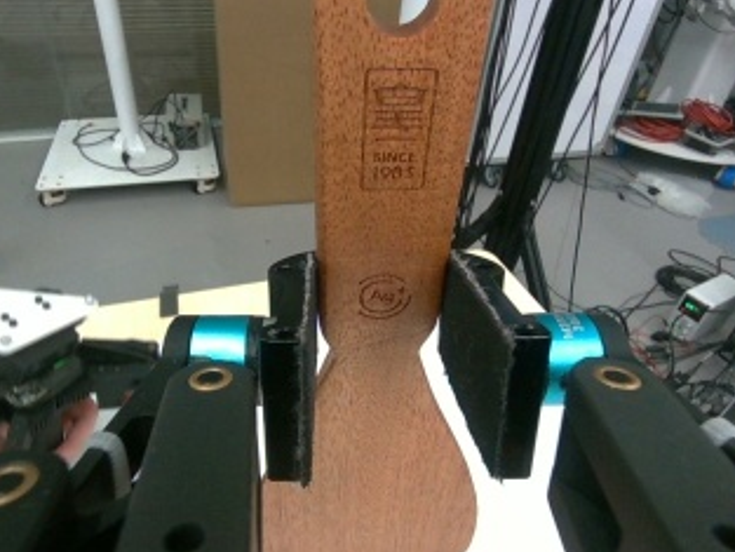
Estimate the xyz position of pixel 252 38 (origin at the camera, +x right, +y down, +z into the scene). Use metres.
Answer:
(-0.356, -0.734, 1.552)

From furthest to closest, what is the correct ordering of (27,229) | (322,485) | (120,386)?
(27,229), (120,386), (322,485)

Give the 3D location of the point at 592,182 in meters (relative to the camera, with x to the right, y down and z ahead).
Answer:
(1.004, -0.421, 2.362)

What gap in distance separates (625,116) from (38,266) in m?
2.551

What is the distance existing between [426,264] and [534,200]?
1.384 metres

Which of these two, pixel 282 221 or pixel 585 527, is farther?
pixel 282 221

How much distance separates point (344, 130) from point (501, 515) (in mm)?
410

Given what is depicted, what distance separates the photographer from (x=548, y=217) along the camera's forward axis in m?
2.095

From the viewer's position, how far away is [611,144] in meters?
2.537

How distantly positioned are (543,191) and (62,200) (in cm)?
191.8

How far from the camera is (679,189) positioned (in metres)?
2.358

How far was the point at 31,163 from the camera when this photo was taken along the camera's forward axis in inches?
77.26

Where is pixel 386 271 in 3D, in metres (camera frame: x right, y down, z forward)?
(0.004, -0.001, 0.102)

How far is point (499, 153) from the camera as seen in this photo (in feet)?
6.934

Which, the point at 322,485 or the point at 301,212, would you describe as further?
the point at 301,212

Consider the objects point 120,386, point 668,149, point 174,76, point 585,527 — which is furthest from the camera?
point 668,149

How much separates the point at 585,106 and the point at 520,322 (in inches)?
89.71

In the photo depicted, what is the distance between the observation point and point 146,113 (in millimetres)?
2158

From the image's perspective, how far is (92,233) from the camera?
1628 millimetres

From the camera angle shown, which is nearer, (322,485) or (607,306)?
(322,485)

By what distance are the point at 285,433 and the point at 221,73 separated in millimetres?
1704

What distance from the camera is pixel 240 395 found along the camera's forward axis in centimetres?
6.5

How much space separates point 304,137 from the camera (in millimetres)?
1781
